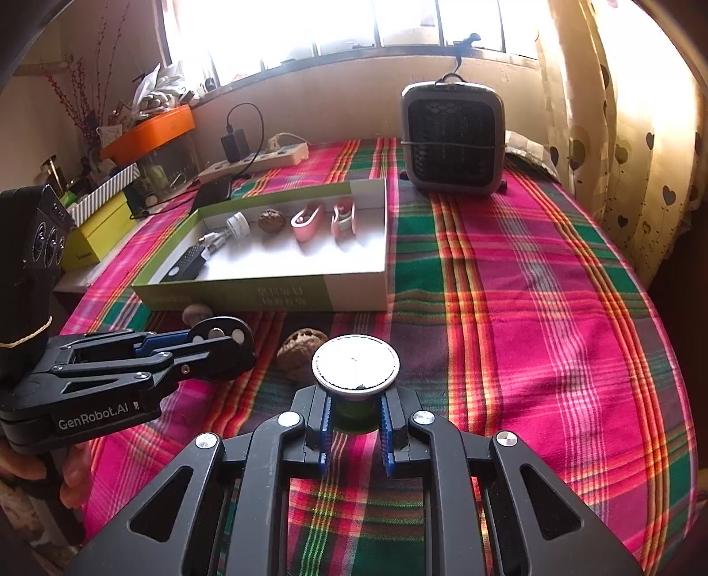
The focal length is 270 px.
Find the depth of the spot at pixel (x=289, y=81). (Unit: mm) A rough figure will do. Approx. 470 millimetres.
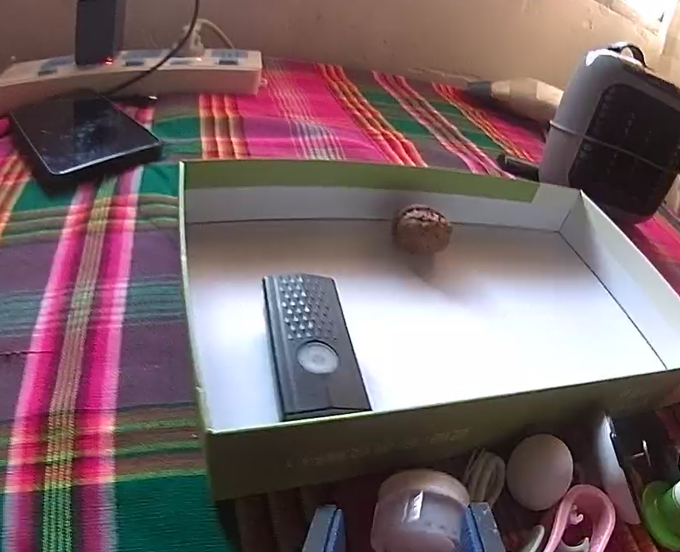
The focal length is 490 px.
Find the depth of the spot at pixel (x=564, y=122). (Unit: mm) A rough figure will do. Approx. 330 millimetres.
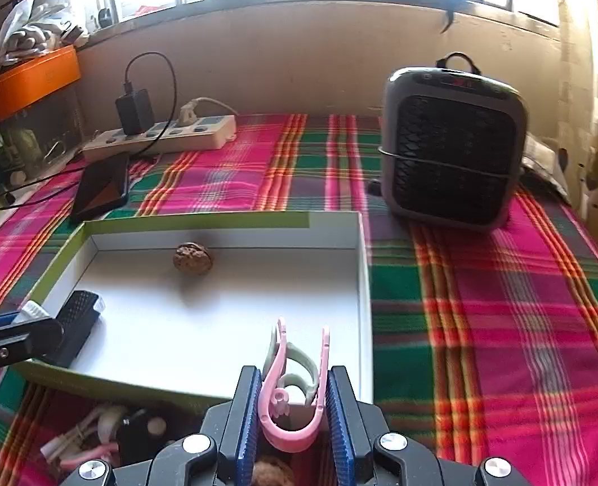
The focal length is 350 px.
Find the depth of the spot at pixel (x=128, y=374). (Unit: mm) A rough figure will do. Approx. 189 millimetres.
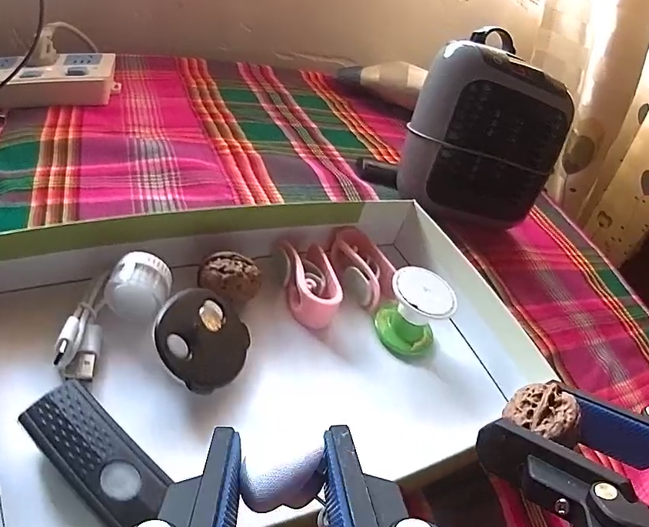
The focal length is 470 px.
Find the depth of the spot at pixel (x=85, y=316). (Unit: mm) A rough figure will do. Approx. 181 millimetres.
